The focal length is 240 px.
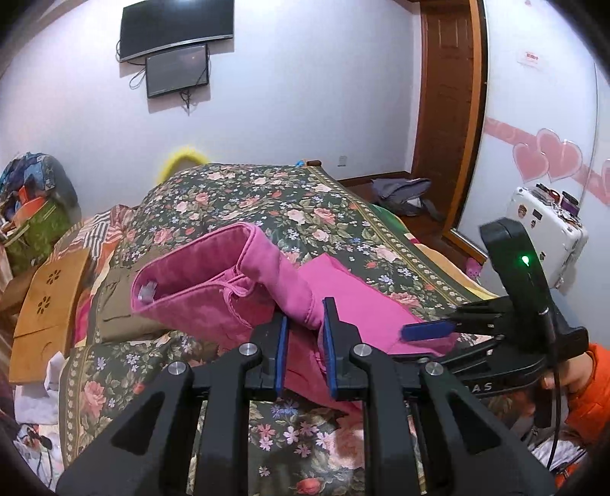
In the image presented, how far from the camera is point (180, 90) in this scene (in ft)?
3.381

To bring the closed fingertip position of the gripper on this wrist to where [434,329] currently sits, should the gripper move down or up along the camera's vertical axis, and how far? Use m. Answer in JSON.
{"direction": "down", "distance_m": 0.044}

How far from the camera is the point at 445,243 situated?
1360 mm

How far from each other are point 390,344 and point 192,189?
2.271ft

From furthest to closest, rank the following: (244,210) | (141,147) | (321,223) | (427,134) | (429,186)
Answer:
(427,134), (429,186), (141,147), (244,210), (321,223)

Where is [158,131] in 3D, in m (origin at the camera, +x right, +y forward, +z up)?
(-0.941, 1.142, 0.728)

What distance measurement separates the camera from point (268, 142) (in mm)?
1562

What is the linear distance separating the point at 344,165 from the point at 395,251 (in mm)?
1667

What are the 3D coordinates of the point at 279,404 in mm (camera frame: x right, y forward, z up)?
(-25, 181, -147)

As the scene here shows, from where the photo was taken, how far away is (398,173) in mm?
2312

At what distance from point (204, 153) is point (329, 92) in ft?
3.417

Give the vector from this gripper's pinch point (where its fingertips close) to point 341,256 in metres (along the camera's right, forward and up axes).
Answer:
(0.067, 0.319, 0.015)

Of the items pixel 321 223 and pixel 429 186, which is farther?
pixel 429 186

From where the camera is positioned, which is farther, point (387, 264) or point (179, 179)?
point (179, 179)

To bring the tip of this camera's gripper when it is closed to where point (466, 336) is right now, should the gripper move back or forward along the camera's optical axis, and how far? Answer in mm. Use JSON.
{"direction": "forward", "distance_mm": 125}

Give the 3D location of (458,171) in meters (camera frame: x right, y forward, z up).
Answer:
(1.367, 1.713, 0.673)

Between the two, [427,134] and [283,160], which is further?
[427,134]

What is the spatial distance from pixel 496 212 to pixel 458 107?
112.7cm

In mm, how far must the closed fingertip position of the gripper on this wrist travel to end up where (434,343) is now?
164

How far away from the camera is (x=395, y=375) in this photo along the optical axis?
62 mm

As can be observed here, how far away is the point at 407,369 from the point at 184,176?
0.858 m

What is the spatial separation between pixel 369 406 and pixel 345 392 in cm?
1.1

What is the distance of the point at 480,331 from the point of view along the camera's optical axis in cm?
15.2

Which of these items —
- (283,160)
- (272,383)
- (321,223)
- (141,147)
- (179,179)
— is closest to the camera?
(272,383)

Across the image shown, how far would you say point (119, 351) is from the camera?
24.4cm

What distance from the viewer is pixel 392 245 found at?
494 mm

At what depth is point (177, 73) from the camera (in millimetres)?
940
